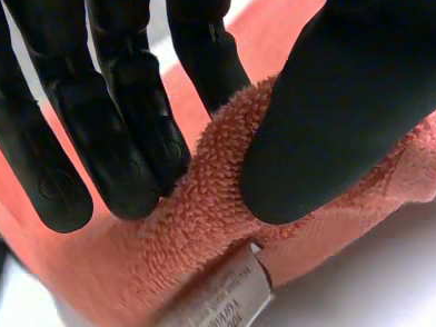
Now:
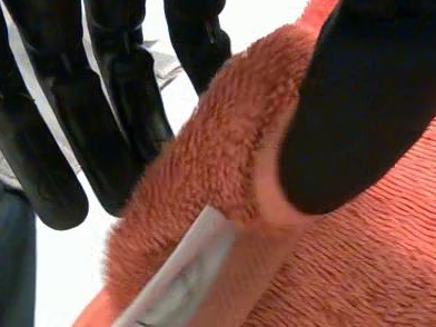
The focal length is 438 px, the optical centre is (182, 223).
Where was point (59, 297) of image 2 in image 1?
out of view
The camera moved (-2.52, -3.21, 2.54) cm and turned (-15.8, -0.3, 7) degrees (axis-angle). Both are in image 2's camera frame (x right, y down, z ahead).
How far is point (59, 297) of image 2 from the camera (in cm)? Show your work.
Match in image 1: out of view, so can't triangulate
Estimated depth ≈ 20.2 cm
